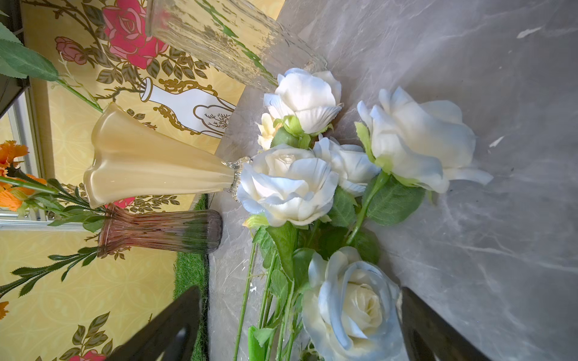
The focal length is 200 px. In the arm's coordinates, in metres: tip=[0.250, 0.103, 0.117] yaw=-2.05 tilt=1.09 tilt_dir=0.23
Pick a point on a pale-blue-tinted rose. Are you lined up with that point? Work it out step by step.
Pale-blue-tinted rose: pixel (353, 305)
Going straight down, the gripper lands at: (408, 275)
Gap right in the picture ≈ -0.013 m
Gap up in the picture ≈ -0.016 m
Picture right, in the arm's axes = (cos(yaw), sin(yaw)) = (cos(-2.05), sin(-2.05)) = (-0.461, -0.887)
Picture up, in the arm's axes = (-sin(yaw), cos(yaw)) = (0.887, -0.461)
Move = gap right × picture right + gap up × picture up = -0.013 × (-0.461, -0.887) + (-0.016) × (0.887, -0.461) = (-0.008, 0.019) m
New position = tip + move = (0.250, 0.103) + (-0.008, 0.019) = (0.242, 0.122) m
Distance to move = √((-0.008)² + 0.019²) = 0.021 m
Lined up (within 0.02 m)? 0.021 ≥ 0.02, so no
